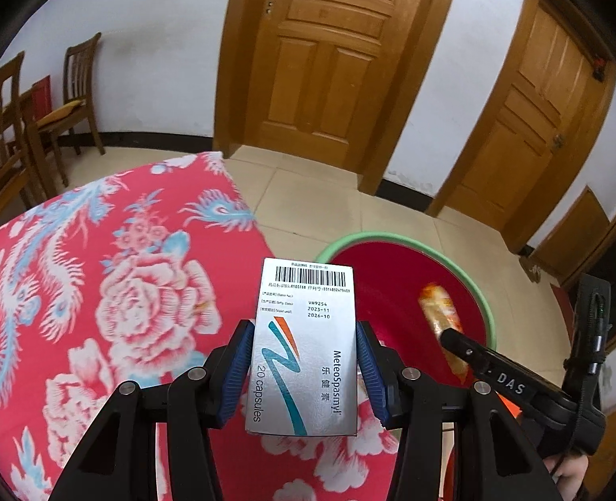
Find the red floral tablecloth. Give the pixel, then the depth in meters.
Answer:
(112,289), 0.168 meters

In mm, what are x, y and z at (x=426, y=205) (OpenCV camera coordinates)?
(724, -284, 1376)

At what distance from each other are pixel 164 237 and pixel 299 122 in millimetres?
1365

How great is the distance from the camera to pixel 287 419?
0.09 metres

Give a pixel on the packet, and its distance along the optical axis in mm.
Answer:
(440,309), 203 mm

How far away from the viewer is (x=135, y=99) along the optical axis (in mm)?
1053

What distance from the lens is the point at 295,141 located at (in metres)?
1.44

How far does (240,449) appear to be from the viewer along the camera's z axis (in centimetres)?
11.8

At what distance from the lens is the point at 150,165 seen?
0.30 metres

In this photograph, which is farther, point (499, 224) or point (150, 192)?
point (499, 224)

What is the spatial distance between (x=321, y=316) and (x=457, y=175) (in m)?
1.45

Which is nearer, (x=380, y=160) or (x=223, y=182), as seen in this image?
(x=223, y=182)

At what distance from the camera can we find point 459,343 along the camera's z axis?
0.550 ft

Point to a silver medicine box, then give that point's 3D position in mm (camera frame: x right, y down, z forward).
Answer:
[306, 345], at (-1, 43, 108)

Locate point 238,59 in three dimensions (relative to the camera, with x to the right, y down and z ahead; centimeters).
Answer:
(-35.5, -98.8, 95.2)

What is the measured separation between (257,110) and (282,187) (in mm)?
559

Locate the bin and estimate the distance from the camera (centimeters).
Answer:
(392,277), 36.7 centimeters

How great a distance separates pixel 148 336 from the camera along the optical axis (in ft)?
0.50

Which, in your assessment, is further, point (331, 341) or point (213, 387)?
point (331, 341)

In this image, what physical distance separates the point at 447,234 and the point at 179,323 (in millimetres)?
1523

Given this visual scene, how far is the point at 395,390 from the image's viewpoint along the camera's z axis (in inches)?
2.70
